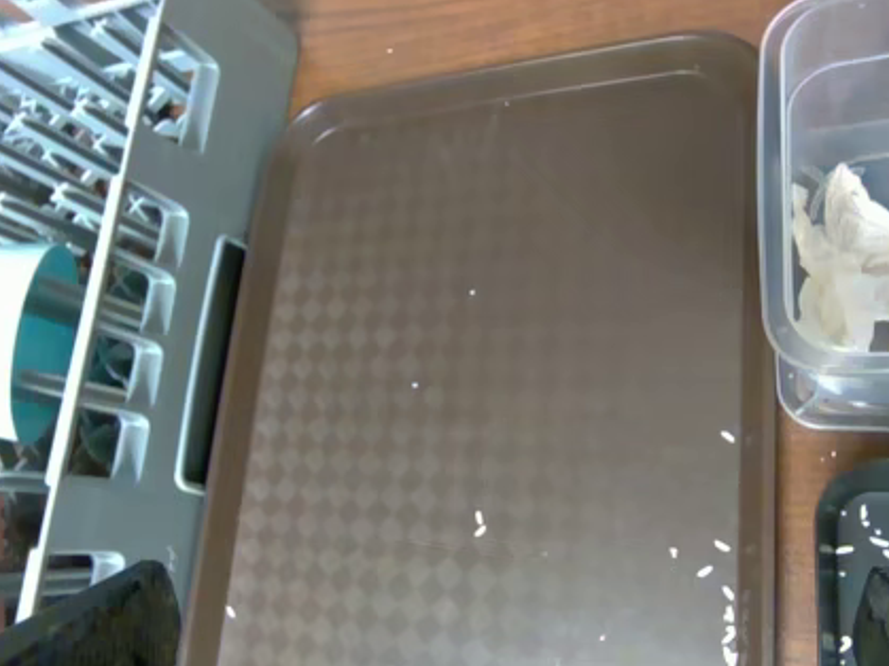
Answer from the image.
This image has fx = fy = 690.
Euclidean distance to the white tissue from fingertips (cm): 24.4
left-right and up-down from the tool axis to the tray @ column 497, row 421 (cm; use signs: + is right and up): (-0.7, -9.4)
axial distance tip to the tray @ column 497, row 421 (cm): 23.3
